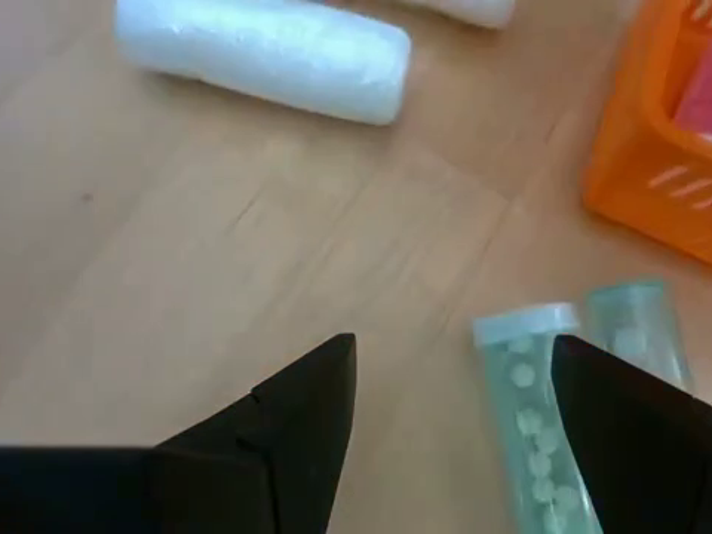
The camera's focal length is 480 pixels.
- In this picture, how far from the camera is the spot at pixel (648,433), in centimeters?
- 7 centimeters
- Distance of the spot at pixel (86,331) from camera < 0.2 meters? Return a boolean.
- true
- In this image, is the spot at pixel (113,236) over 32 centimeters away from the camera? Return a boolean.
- false
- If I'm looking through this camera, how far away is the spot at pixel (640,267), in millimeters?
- 173 millimeters
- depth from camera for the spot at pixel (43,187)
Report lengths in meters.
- 0.15 meters
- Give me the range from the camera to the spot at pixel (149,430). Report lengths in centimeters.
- 14 centimeters
